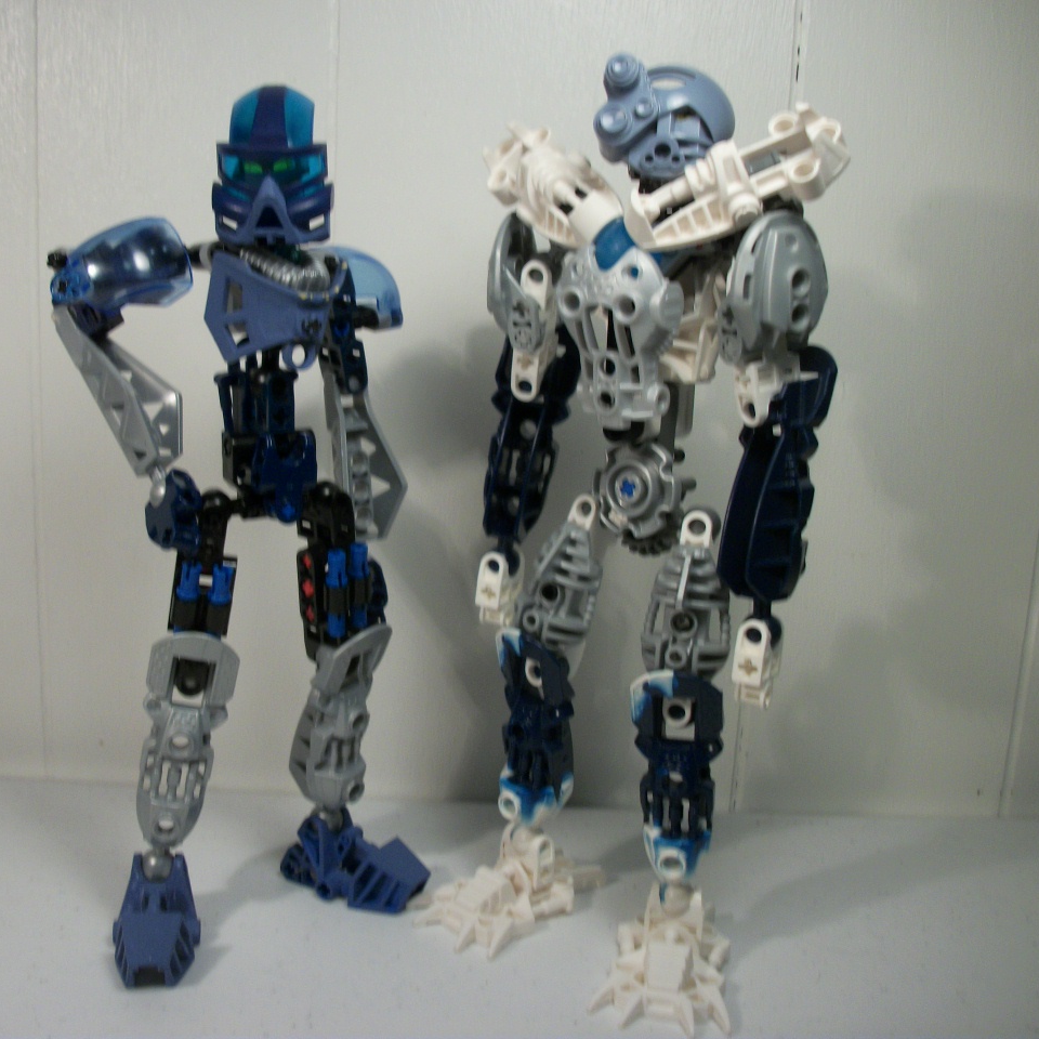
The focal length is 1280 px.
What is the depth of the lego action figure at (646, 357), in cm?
37.2
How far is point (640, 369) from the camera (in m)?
0.33
